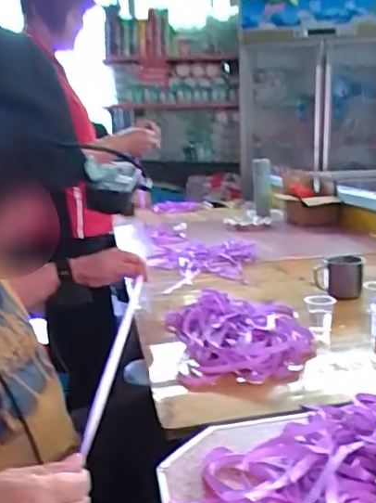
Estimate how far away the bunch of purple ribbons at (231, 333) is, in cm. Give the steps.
Edge pixels: (179, 340), (311, 332)
Actual span ≈ 21.9 cm
Span in the image = √((311 − 179)² + (340 − 332)²) = 132 px
Focal length ≈ 550 px
Distance = focal length × actual span ÷ span in the image = 550 × 21.9 ÷ 132 = 91.2 cm
